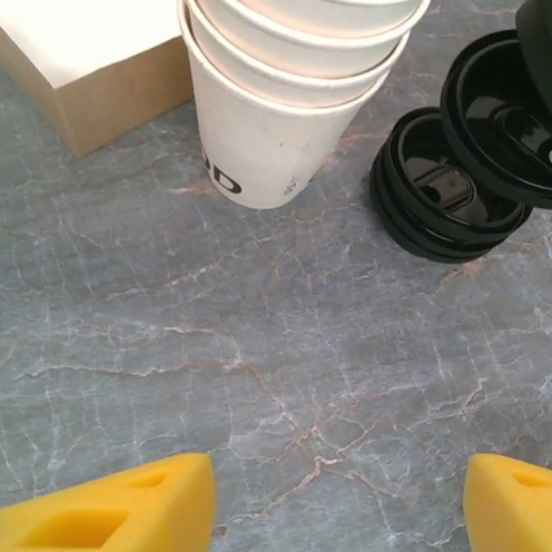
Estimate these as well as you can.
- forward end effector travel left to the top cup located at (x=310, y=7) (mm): 98
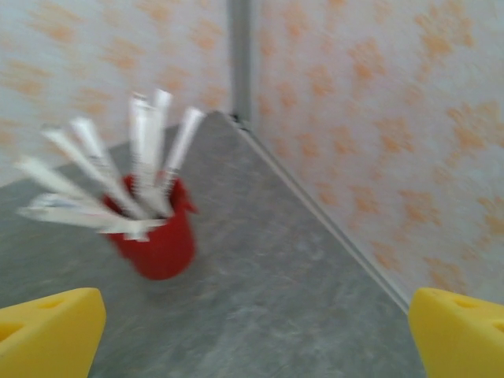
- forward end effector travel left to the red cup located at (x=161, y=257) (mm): 228
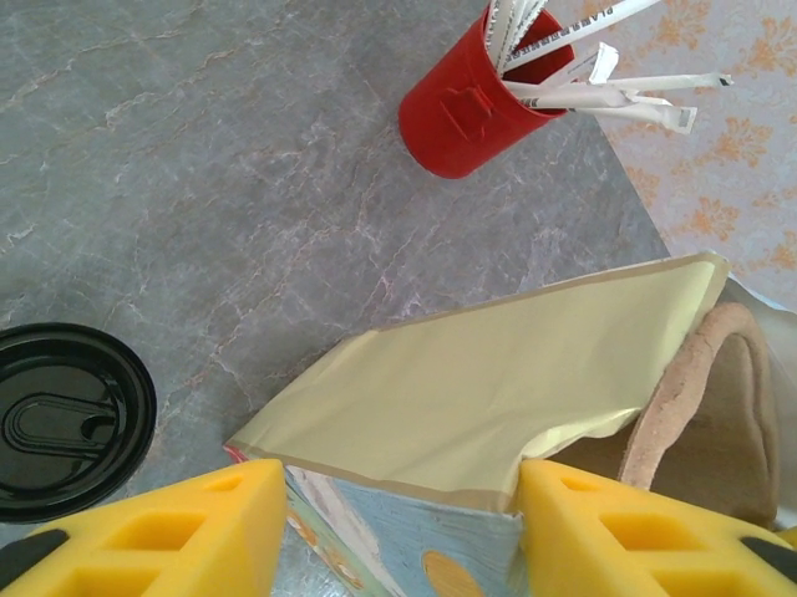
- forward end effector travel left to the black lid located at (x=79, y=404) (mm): 123
